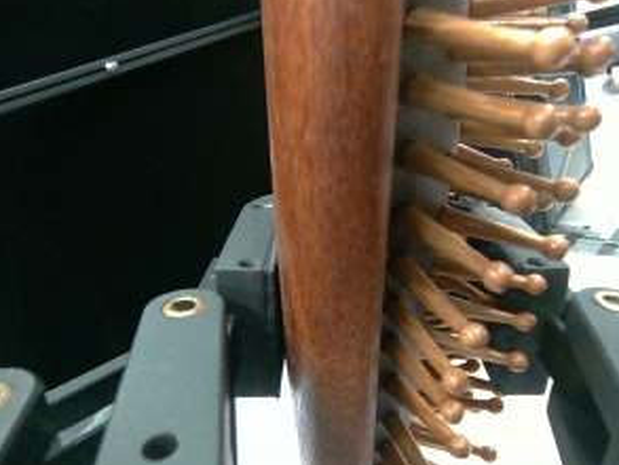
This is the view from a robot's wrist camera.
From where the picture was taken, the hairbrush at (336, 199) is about 0.06m away.
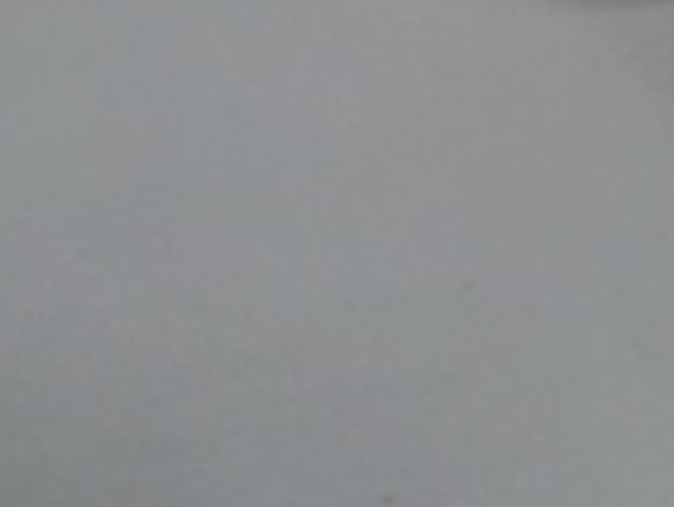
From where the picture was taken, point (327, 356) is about 0.19m away.
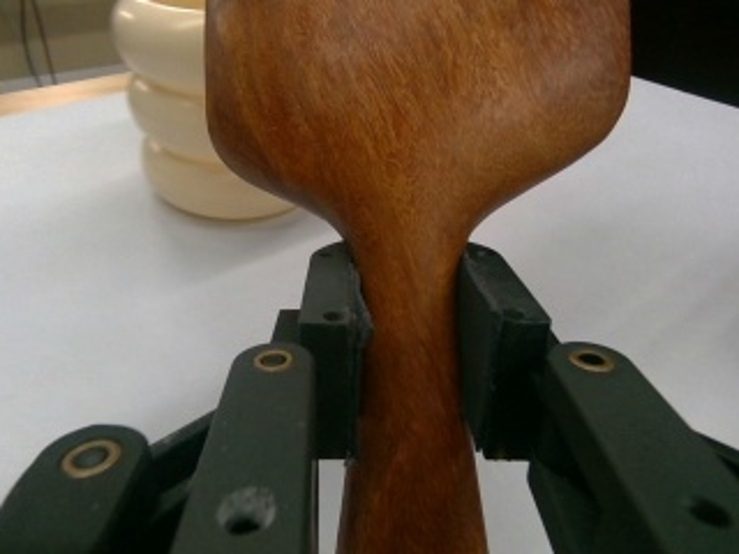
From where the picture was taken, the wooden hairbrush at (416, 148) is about 0.08m away.
